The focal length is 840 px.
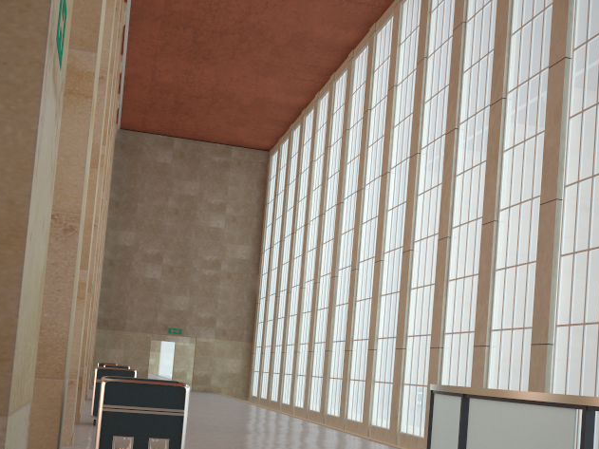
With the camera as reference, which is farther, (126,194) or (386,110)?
(126,194)

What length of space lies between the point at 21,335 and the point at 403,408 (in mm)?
25495

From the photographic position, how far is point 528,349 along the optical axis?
2071cm

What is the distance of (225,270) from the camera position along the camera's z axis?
58.8 meters

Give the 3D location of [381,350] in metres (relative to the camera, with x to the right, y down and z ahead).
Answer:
(3.13, 4.83, 31.80)

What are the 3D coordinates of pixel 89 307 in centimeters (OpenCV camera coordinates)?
(-577, 229, 2330)

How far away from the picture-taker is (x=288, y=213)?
52.4m

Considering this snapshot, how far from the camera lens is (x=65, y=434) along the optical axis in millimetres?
16419

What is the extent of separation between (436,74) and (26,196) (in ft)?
88.5

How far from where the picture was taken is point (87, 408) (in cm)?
2884

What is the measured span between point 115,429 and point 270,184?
49.9m

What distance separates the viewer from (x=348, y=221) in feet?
127

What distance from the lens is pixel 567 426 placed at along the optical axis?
289 inches

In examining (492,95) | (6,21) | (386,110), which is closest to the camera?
(6,21)

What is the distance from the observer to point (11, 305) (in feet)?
13.3

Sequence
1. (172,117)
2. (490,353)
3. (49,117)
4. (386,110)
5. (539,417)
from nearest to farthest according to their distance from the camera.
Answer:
1. (49,117)
2. (539,417)
3. (490,353)
4. (386,110)
5. (172,117)

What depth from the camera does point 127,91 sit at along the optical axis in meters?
50.6

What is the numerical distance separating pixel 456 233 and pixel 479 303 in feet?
11.0

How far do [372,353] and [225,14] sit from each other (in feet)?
54.9

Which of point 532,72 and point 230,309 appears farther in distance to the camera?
point 230,309

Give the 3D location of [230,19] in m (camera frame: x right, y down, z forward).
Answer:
(-3.07, -9.10, 39.12)

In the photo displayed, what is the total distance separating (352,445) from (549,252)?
706 cm

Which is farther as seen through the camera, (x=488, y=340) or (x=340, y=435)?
(x=340, y=435)
